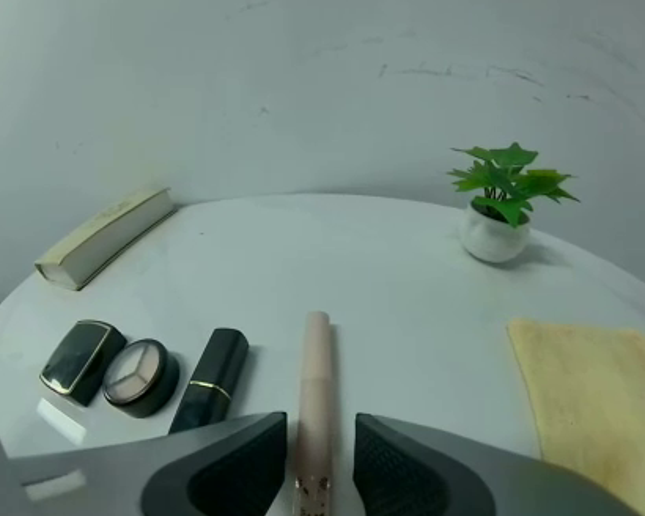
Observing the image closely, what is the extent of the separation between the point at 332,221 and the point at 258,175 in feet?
0.542

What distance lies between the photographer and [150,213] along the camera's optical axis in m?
0.345

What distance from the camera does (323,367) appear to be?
0.392 feet

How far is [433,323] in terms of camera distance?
145 mm

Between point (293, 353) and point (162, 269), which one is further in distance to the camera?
point (162, 269)

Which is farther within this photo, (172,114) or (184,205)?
(184,205)

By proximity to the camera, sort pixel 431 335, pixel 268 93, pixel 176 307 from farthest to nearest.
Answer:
pixel 268 93 → pixel 176 307 → pixel 431 335

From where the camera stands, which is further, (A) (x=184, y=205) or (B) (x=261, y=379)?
(A) (x=184, y=205)

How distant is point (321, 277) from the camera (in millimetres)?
195

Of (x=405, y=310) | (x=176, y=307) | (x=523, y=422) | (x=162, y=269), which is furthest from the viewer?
(x=162, y=269)

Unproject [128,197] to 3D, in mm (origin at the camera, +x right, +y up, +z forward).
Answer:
(-369, 132, 386)

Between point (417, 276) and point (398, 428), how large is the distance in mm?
129

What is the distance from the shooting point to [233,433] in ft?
0.224

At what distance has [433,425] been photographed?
9.2 centimetres

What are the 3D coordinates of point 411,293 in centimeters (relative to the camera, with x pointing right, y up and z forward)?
(6.7, -2.5, 17.0)

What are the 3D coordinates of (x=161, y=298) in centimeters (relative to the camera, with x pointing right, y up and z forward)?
(-15.2, -3.3, 19.6)

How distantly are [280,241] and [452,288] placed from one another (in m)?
0.171

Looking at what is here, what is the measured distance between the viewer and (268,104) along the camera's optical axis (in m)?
0.307

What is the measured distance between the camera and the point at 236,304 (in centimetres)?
17.8

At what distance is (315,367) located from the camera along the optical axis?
120mm

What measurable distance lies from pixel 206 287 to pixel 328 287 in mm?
110

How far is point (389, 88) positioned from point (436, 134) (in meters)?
0.085

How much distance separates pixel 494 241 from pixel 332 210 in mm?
190
